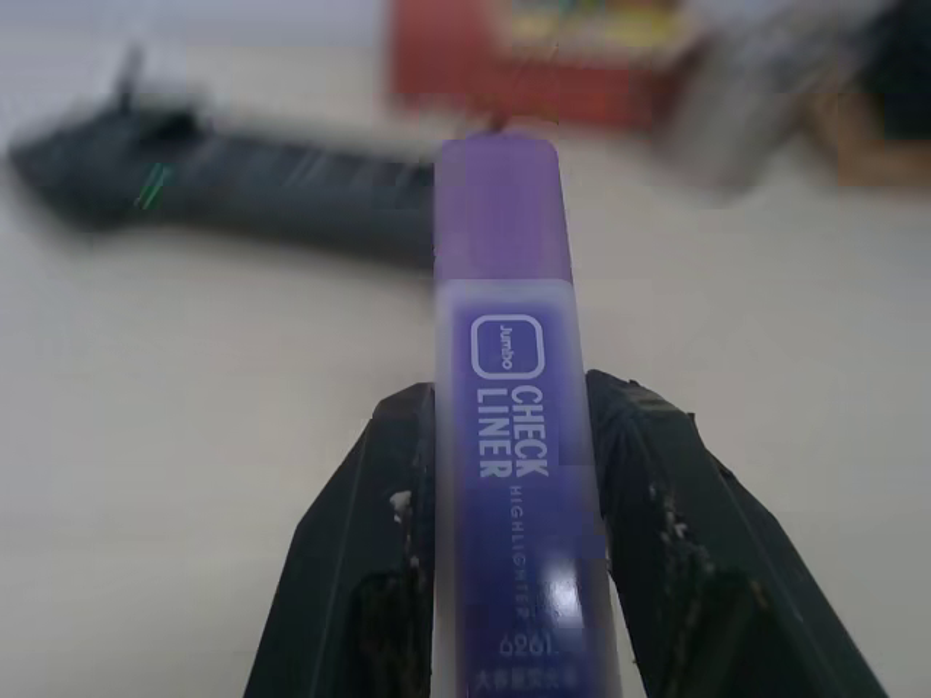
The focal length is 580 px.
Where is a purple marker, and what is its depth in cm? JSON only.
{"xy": [521, 567], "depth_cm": 7.6}
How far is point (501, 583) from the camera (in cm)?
7.5
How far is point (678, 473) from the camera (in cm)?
6.7
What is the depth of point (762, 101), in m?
0.323
